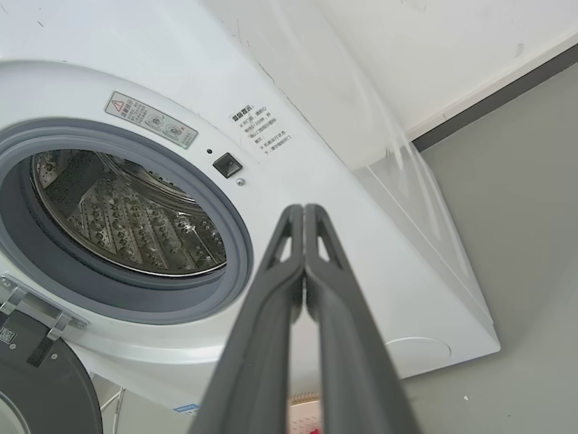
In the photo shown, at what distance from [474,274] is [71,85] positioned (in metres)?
0.663

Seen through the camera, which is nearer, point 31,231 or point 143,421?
point 31,231

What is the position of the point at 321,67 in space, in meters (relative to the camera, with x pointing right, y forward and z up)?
(0.040, 0.442, 0.189)

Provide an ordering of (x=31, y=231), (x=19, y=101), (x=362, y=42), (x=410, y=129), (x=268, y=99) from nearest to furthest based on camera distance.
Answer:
(x=268, y=99) → (x=19, y=101) → (x=31, y=231) → (x=362, y=42) → (x=410, y=129)

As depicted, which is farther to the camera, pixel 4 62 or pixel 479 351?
pixel 479 351

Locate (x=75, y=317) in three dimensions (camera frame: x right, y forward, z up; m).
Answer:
(-0.336, 0.579, -0.157)

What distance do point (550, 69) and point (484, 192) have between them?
1.151ft

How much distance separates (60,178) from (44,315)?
0.239 m

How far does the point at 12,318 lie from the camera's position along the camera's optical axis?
521mm

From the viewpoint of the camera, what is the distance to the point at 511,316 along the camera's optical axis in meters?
0.559

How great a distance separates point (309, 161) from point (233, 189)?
0.097 metres

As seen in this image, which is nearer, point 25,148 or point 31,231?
point 25,148

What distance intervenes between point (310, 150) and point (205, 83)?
0.343 ft

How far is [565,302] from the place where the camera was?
20.27 inches

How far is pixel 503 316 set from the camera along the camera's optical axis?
568 millimetres

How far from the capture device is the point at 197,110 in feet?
0.995

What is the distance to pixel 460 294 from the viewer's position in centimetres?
46.0

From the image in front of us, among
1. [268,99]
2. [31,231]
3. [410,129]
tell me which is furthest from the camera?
[410,129]

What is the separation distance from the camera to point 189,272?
632 millimetres

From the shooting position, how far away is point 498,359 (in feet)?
1.752

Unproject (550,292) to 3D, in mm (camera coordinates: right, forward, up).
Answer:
(398, 537, -115)

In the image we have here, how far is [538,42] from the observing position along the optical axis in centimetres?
75.7

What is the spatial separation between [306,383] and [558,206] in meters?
0.527
